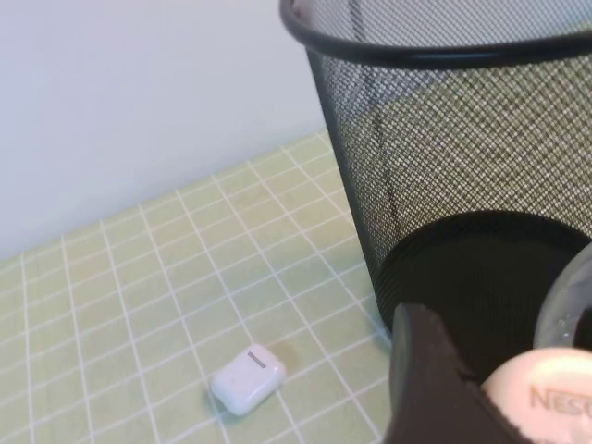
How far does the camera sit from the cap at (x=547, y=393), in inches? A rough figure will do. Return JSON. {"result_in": 3}
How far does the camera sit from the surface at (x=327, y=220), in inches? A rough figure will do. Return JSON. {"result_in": 23}
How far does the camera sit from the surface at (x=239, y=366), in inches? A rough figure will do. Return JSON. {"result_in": 17}
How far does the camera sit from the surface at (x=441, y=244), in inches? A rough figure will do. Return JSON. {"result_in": 14}
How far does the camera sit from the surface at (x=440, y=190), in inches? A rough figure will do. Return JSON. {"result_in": 13}
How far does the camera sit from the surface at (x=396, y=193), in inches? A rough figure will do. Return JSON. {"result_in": 13}
